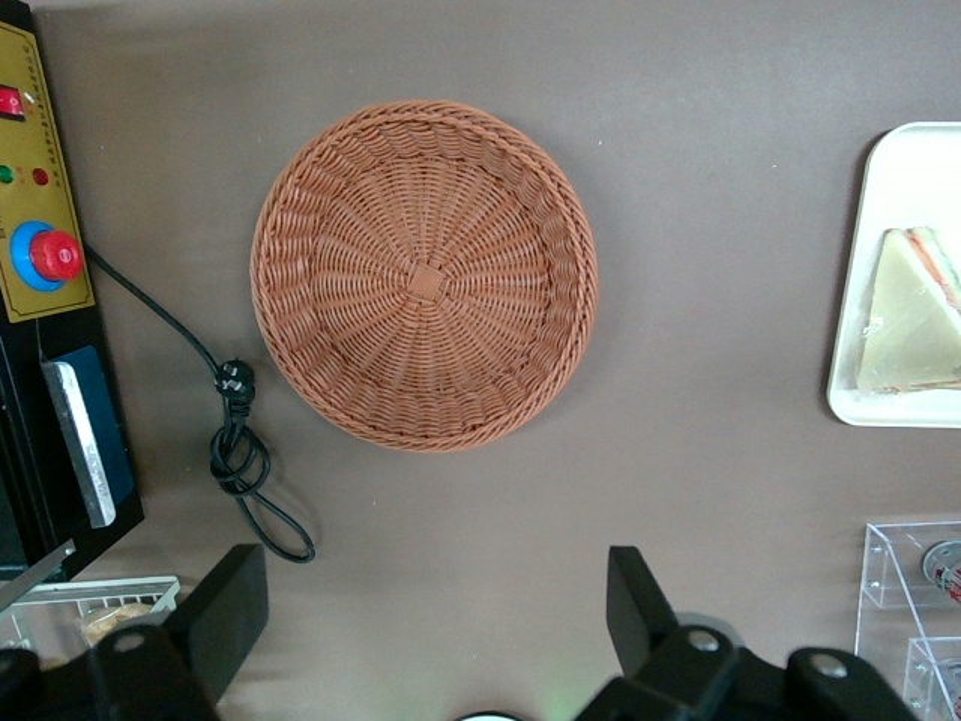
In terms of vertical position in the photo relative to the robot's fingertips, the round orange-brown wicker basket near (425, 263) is further up.
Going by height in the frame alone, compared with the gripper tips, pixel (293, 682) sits lower.
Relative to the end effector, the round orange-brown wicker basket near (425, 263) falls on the left.
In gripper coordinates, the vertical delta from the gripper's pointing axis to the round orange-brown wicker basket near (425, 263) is 0.085 m up.
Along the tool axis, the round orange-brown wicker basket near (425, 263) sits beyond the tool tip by 0.378 m.
